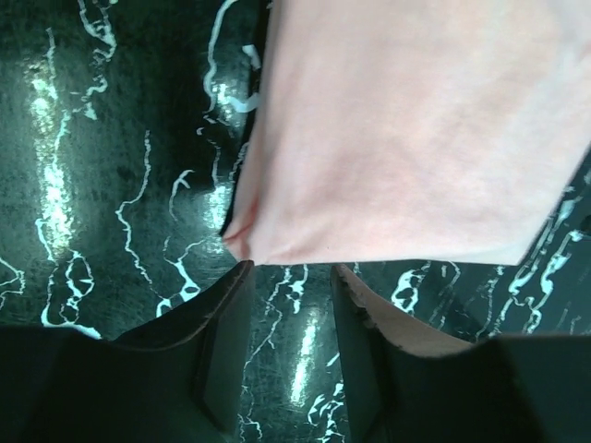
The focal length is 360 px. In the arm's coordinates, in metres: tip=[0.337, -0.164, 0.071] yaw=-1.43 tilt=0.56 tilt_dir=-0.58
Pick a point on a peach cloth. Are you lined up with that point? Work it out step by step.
Peach cloth: pixel (421, 131)
Where the gripper would land: (265, 234)
Error right in the picture ≈ 0.084 m
Error up in the picture ≈ 0.046 m
Picture right, in the arm's axes = (cos(yaw), sin(yaw)) = (cos(-1.43), sin(-1.43)) = (0.140, -0.990)
Picture up, in the arm's axes = (-sin(yaw), cos(yaw)) = (0.990, 0.140)
Move = error right · picture right + error up · picture up = 0.084 · (0.140, -0.990) + 0.046 · (0.990, 0.140) = (0.057, -0.077) m
New position = tip + move = (0.337, -0.164) + (0.057, -0.077) = (0.394, -0.241) m
Length of the move = √(0.057² + (-0.077)²) = 0.096 m
Lined up (within 0.02 m)? 0.096 ≥ 0.02, so no
